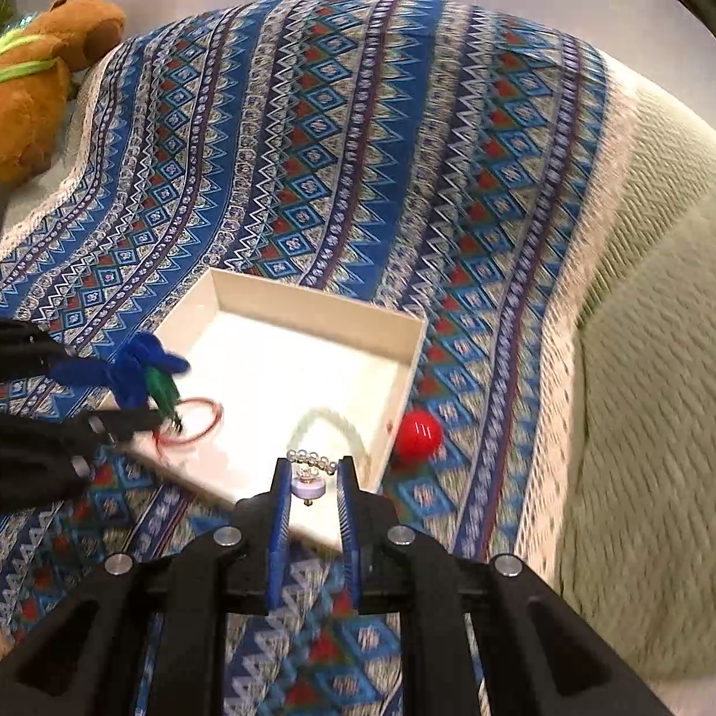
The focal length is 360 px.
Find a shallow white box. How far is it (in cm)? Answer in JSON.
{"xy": [271, 349], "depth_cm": 31.1}
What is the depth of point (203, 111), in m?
0.336
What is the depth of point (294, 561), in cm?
21.2
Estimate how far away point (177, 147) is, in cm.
37.2
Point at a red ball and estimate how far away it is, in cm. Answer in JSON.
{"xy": [418, 438], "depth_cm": 21.4}
